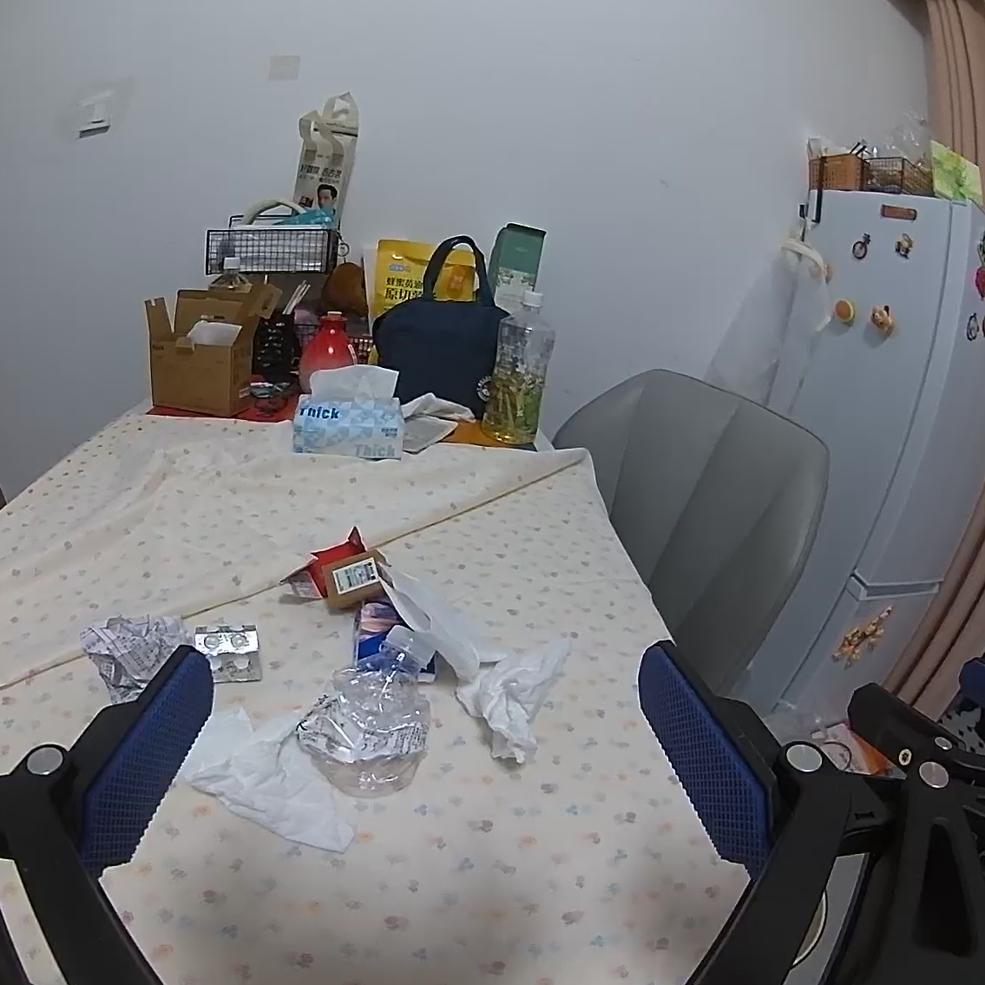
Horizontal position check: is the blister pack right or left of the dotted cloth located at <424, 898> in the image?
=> left
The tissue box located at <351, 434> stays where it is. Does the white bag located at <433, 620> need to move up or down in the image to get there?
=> up
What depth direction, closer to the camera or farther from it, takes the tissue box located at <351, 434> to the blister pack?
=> closer
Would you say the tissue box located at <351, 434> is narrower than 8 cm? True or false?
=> false
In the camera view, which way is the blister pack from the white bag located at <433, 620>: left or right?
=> left
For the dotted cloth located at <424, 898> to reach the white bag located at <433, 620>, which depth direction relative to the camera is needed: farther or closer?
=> farther
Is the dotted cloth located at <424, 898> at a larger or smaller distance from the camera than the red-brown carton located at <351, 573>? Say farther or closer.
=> closer
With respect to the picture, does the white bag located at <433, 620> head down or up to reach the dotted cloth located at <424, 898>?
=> down
